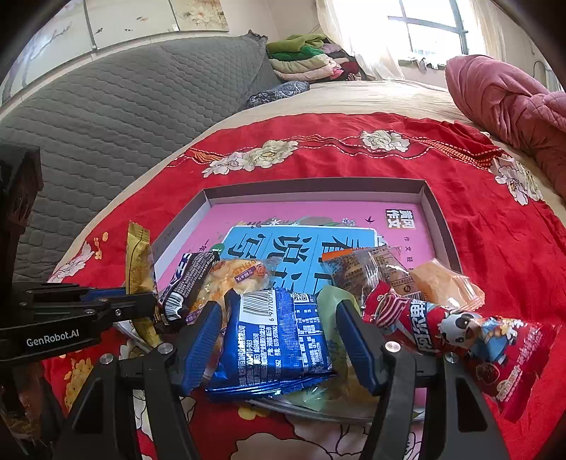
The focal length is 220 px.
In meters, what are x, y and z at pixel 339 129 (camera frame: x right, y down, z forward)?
(0.125, -0.254, 0.406)

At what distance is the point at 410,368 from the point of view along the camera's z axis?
5.7 cm

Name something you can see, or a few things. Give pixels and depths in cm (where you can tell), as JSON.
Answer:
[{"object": "blue biscuit packet", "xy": [276, 339], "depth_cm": 10.6}, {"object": "red panda-print packet", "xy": [460, 333]}]

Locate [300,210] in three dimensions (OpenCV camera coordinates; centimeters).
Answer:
(2.3, -4.4, 25.3)

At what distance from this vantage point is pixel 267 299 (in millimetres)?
125

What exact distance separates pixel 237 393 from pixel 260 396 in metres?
0.011

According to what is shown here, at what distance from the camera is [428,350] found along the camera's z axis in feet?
0.248

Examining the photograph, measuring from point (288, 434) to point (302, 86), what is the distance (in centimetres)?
149.1

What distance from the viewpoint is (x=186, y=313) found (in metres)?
0.143

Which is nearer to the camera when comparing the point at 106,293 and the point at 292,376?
the point at 292,376

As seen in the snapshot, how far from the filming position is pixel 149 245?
0.145m

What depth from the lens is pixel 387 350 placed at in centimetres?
6.8

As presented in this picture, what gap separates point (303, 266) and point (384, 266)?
77 mm

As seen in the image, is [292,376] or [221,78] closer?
[292,376]

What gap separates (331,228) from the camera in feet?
0.720

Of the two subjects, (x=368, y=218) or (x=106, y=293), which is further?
(x=368, y=218)

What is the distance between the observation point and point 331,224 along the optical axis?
0.734ft

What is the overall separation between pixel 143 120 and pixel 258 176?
0.638 meters
